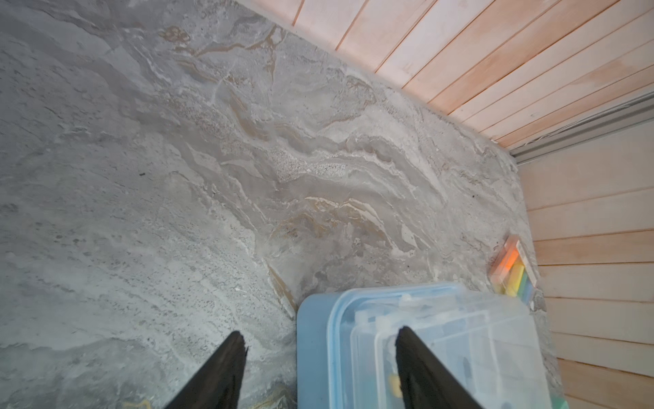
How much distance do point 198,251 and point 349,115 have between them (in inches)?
9.09

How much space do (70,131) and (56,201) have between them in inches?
1.85

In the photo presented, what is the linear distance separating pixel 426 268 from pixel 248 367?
0.246 metres

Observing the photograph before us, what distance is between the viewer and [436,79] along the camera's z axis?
397 millimetres

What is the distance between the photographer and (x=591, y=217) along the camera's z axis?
19.39 inches

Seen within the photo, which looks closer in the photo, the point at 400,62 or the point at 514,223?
the point at 400,62

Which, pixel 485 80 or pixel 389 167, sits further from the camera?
pixel 485 80

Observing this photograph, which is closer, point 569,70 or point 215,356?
point 215,356

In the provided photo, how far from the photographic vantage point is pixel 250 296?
19.4cm

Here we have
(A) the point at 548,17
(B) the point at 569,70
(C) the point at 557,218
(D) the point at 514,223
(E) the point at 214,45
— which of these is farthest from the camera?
(C) the point at 557,218

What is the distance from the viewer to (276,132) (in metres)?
0.239

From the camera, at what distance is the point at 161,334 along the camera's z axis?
6.32 inches

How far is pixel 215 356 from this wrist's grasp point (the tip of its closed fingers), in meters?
0.039

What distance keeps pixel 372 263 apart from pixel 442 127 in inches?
11.51

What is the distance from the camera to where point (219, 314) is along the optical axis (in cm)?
18.0

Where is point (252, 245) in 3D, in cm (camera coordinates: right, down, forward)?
(-6.0, 2.8, 20.4)

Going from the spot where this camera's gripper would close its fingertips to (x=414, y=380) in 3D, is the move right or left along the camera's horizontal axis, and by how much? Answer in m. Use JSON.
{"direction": "right", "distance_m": 0.033}

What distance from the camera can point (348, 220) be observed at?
26.3 cm

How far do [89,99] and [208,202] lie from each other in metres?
0.105

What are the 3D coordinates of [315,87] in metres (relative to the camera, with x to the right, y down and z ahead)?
(-0.006, -0.141, 0.279)

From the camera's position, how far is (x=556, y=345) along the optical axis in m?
0.511

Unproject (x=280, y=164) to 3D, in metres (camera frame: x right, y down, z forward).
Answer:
(-0.040, -0.045, 0.234)

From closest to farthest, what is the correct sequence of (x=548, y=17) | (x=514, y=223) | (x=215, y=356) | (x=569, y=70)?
(x=215, y=356) < (x=548, y=17) < (x=569, y=70) < (x=514, y=223)

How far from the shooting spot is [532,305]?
456mm

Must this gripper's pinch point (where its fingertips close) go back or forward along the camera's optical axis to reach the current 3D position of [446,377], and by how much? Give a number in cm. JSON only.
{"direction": "back", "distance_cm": 2.8}

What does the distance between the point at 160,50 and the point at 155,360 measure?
9.07 inches

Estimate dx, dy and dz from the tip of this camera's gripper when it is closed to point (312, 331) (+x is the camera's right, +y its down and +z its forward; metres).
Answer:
(-0.005, 0.036, 0.083)
